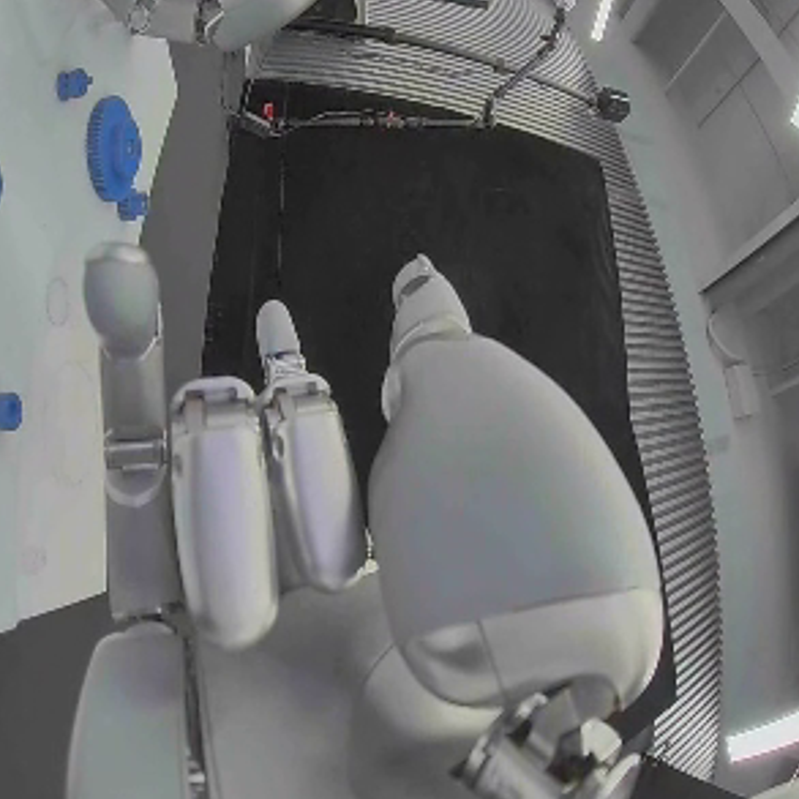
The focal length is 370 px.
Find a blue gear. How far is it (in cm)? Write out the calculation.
Position in the image: (113, 145)
Edges: (114, 96), (114, 200)
Apparent size = 200 - 96 = 104 px
Physical size: about 6.0 cm
Depth = focal length * physical size / apparent size = 370 * 6.0 / 104 = 21.3 cm
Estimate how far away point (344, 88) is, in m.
0.991
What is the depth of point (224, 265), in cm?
82.5
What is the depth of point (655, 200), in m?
1.587
